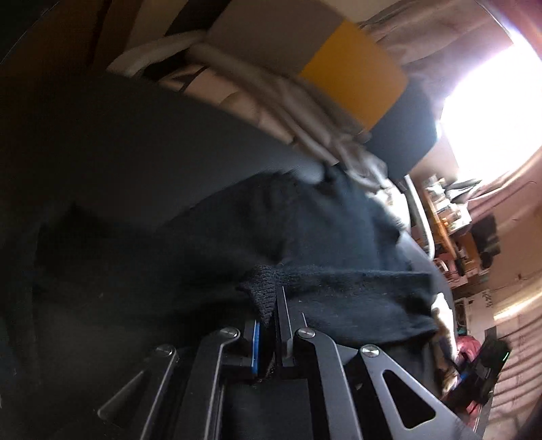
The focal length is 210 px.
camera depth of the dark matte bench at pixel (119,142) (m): 0.151
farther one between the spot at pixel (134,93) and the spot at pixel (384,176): spot at pixel (384,176)
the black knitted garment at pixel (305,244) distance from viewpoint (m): 0.210
